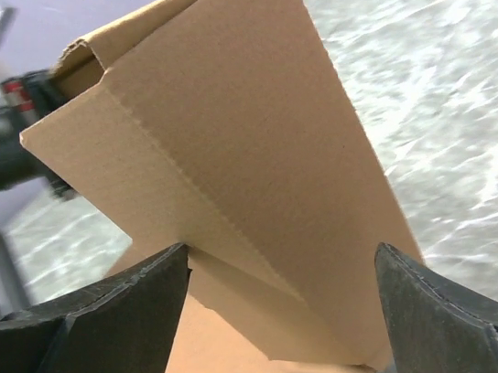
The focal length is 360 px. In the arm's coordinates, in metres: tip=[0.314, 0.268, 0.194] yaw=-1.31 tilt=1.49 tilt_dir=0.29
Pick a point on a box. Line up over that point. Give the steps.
Box: pixel (208, 131)
Spot straight below the gripper: (280, 252)
Error right in the image ~ 0.001 m
Error up in the image ~ 0.014 m
Image right, in the arm's axes = (cos(yaw), sin(yaw)) = (cos(-1.31), sin(-1.31)) = (0.258, -0.966)
Image up, in the arm's axes = (-sin(yaw), cos(yaw)) = (0.966, 0.258)
Move = error right * image right + error up * image up = 0.001 * (0.258, -0.966) + 0.014 * (0.966, 0.258) = (0.014, 0.003) m
Goal = tip + move = (0.314, 0.268) + (0.014, 0.003) = (0.328, 0.271) m
Distance to move = sqrt(0.014**2 + 0.003**2) = 0.014 m
Lined up to begin with (within 0.02 m)? 0.014 < 0.02, so yes
